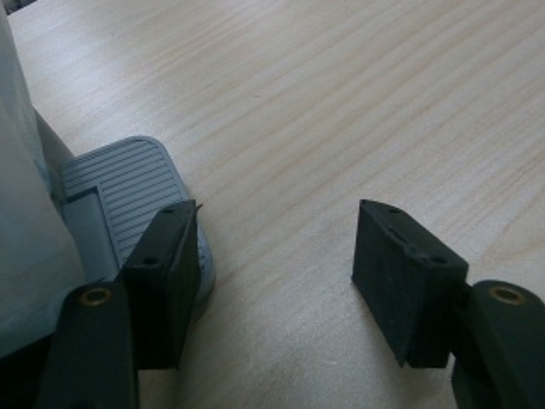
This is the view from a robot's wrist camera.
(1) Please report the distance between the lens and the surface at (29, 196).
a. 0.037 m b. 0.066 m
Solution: b
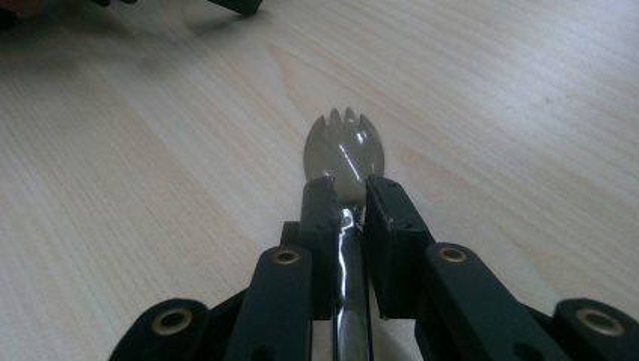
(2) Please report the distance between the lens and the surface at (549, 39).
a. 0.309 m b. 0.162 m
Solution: b
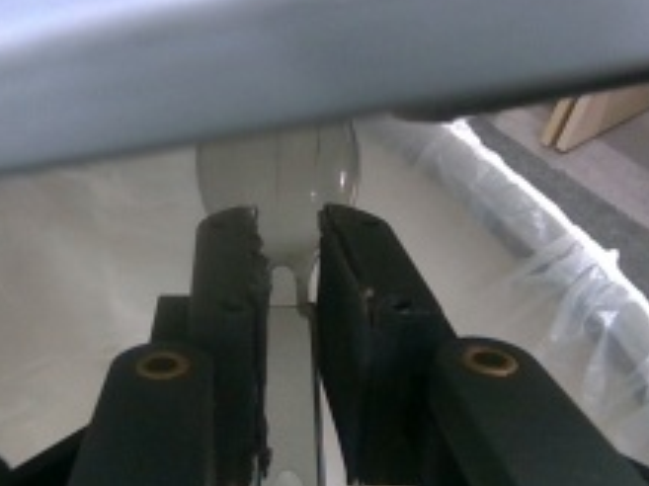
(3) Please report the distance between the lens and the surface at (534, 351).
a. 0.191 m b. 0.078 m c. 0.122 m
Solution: a
